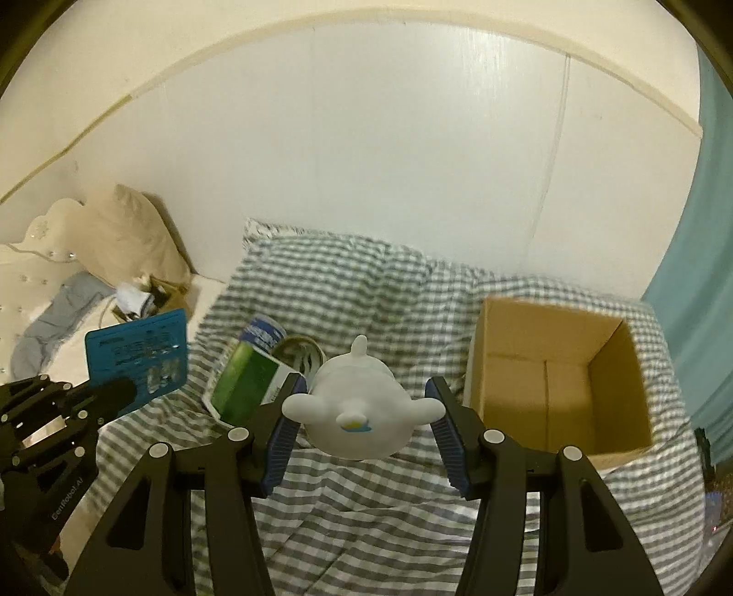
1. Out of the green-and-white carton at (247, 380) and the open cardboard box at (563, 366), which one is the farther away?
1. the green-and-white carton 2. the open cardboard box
2
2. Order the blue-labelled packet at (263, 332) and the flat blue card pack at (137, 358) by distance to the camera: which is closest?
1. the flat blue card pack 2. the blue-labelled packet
1
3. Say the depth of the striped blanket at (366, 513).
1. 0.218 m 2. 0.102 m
1
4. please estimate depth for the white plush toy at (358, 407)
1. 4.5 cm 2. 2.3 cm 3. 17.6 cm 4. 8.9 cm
4
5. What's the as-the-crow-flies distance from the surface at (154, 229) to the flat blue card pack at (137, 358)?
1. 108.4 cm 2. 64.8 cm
2
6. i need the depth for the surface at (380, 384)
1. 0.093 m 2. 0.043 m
1
